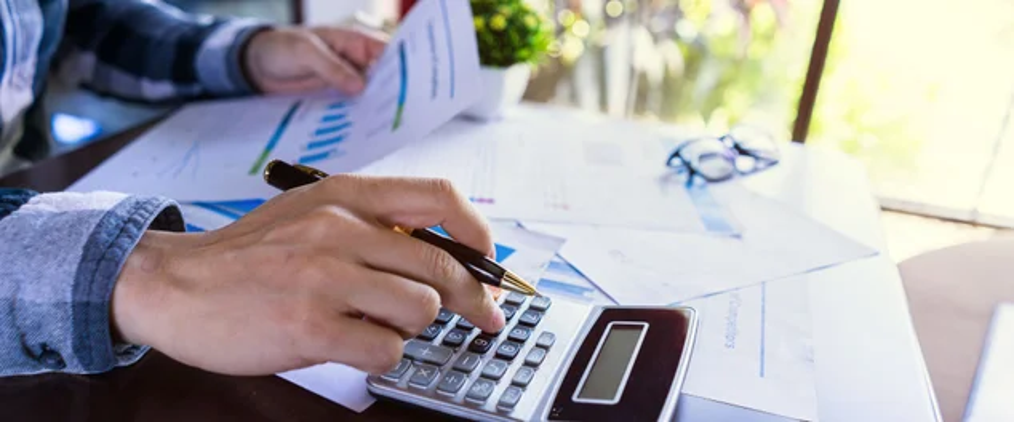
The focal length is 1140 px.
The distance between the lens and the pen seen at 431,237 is 545 mm.
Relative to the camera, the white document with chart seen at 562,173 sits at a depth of 764 mm.
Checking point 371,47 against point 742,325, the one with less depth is point 742,325.
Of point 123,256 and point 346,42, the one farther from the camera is point 346,42.
